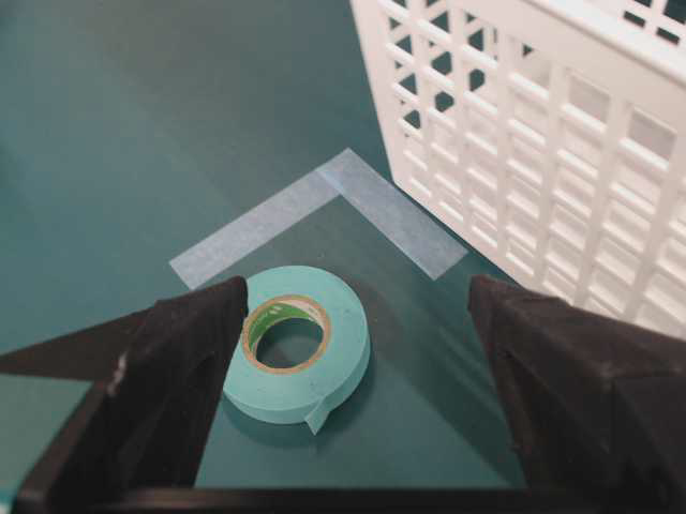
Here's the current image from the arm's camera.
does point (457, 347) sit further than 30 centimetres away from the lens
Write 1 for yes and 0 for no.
0

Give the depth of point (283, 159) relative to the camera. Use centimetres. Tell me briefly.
Seen from the camera, point (283, 159) lies at a depth of 28.9 centimetres.

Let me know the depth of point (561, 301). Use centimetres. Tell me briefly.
The camera sees point (561, 301) at a depth of 12.9 centimetres.

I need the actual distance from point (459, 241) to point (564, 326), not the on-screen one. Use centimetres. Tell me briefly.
The real-world distance between point (459, 241) and point (564, 326) is approximately 14.2 centimetres.

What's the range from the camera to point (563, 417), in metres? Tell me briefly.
Measured from the camera, point (563, 417) is 0.120 metres away.

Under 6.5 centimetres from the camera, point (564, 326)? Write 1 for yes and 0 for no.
0

